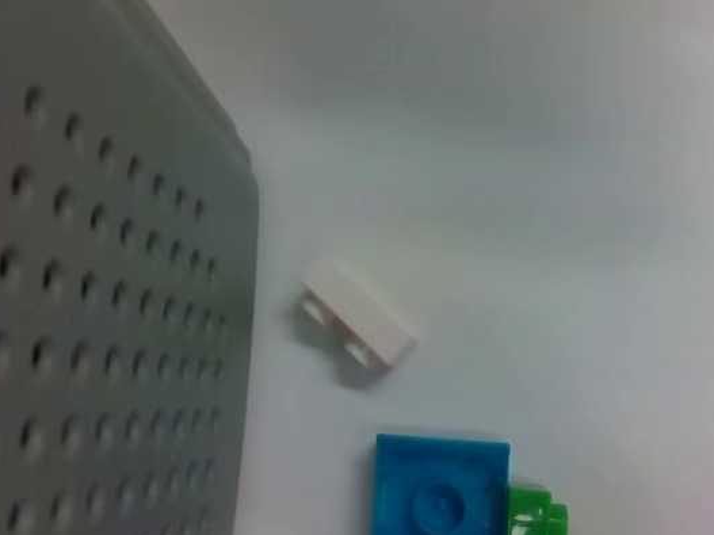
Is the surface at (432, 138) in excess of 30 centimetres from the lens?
no

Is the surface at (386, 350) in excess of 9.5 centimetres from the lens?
yes

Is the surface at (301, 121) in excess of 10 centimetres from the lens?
yes

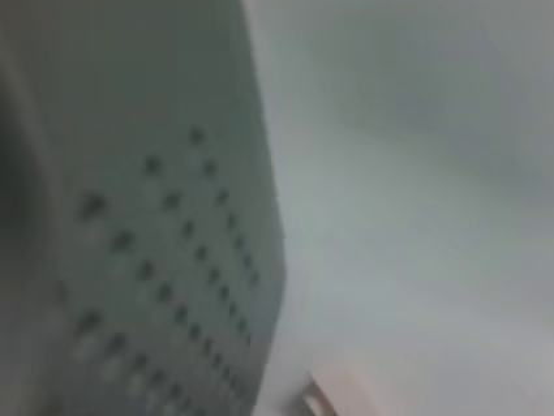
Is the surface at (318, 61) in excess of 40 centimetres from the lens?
no

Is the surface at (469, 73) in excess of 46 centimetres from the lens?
no

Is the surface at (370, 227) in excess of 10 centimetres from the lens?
yes

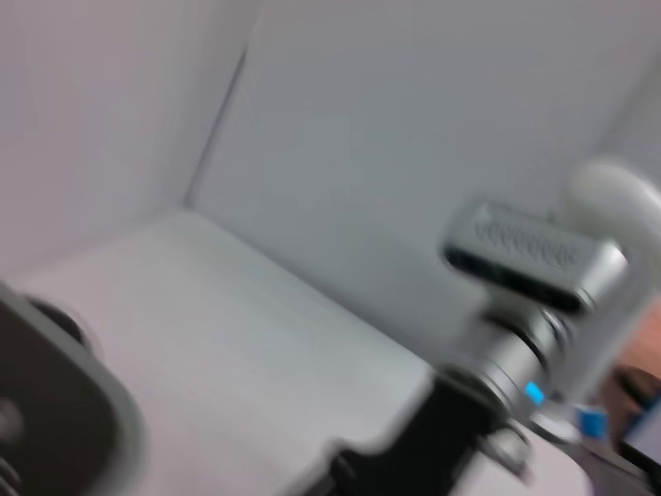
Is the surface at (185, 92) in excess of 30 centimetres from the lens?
yes

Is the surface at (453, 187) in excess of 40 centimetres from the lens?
yes

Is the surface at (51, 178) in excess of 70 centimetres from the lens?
no

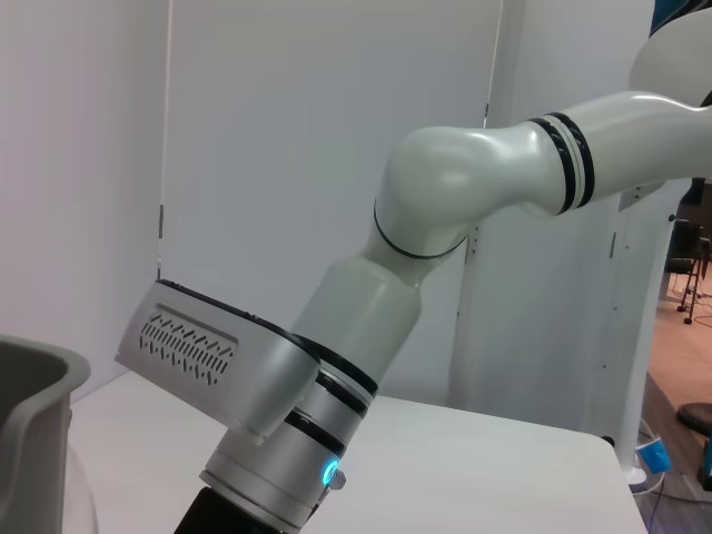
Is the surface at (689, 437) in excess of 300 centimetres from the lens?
no

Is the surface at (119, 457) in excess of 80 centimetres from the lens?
no

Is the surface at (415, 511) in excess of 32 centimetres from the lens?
yes

